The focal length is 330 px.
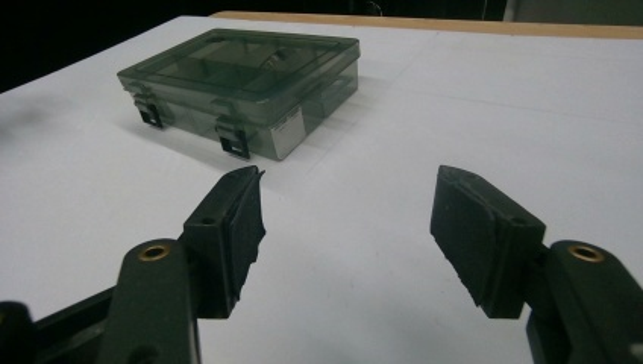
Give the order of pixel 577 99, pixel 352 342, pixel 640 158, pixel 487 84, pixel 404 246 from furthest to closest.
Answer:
1. pixel 487 84
2. pixel 577 99
3. pixel 640 158
4. pixel 404 246
5. pixel 352 342

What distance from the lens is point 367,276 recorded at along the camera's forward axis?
172mm

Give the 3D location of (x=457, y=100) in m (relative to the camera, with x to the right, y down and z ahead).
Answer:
(0.117, -0.069, 0.281)

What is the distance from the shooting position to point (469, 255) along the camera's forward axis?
85 millimetres

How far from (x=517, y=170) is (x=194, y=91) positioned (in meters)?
0.236

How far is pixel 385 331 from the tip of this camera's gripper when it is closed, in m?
0.076

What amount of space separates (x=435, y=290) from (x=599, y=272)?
0.107 m

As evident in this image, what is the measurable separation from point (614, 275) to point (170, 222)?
0.738 ft

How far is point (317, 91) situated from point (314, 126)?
0.097 feet

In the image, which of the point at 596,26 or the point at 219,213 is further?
the point at 596,26

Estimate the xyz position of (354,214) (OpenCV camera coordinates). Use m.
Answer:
(0.021, 0.020, 0.205)

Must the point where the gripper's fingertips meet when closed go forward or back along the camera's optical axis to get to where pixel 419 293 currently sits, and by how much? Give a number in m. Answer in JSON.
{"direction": "forward", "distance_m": 0.049}

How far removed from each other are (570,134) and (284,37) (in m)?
0.260

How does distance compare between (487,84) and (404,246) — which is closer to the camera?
(404,246)

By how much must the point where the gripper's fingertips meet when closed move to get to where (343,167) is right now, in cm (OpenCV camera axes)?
(0.8, -1.7, 12.6)

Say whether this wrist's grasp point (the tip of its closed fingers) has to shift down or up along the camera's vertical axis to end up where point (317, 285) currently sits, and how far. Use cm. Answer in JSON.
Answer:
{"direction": "down", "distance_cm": 4.8}

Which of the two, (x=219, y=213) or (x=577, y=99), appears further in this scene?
(x=577, y=99)

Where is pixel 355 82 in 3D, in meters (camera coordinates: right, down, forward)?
(0.033, -0.094, 0.312)

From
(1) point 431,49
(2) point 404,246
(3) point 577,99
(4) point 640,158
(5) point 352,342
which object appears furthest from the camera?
(1) point 431,49

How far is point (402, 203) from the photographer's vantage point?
20.5cm

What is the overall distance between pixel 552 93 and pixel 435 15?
55.03 inches

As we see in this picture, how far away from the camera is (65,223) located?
237 mm

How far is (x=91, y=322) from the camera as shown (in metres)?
0.063

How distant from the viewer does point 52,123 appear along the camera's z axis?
1.196 feet

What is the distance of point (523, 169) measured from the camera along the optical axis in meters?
0.212

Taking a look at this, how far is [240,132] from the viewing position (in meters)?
0.244

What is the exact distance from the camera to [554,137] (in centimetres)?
23.0
